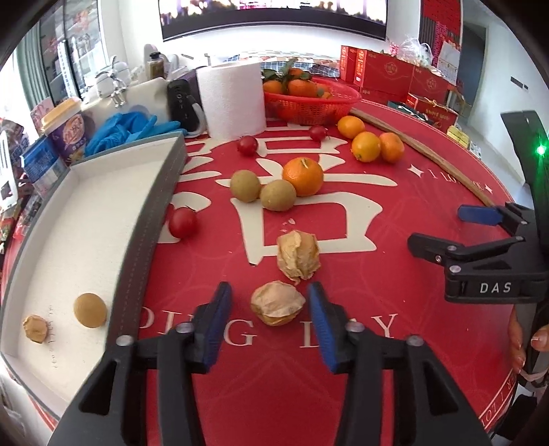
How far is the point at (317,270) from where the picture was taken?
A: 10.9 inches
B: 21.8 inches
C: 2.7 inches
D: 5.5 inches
D: 5.5 inches
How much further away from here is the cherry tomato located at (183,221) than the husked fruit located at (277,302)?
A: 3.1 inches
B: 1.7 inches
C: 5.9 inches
B: 1.7 inches
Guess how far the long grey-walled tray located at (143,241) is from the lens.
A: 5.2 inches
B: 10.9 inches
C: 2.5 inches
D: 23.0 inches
A: 5.2 inches
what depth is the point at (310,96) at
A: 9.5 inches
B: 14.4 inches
A: 9.5 inches
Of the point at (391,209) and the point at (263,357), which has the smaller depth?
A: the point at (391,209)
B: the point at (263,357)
B: the point at (263,357)
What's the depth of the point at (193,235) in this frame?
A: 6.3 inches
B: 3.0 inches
A: 6.3 inches
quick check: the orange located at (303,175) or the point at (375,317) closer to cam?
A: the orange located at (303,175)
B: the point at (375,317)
B: the point at (375,317)
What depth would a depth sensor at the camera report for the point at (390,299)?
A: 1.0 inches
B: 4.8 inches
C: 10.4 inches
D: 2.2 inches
B: 4.8 inches
